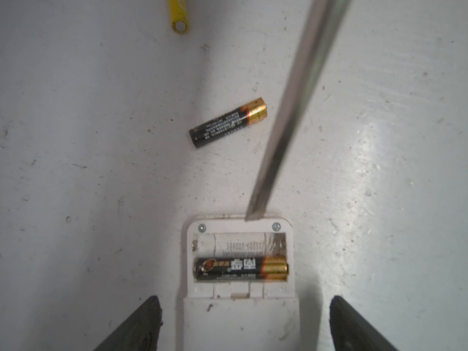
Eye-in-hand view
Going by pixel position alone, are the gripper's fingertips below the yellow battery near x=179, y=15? Yes.
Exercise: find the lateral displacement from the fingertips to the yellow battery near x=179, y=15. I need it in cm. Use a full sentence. The left/right displacement of the yellow battery near x=179, y=15 relative to the tool tip is 3.2cm to the left.
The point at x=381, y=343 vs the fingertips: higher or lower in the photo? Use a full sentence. In the photo, the point at x=381, y=343 appears lower than the fingertips.
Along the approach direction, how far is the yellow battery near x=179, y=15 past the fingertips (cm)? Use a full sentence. Along the tool axis, the yellow battery near x=179, y=15 sits beyond the tool tip by 7.9cm.
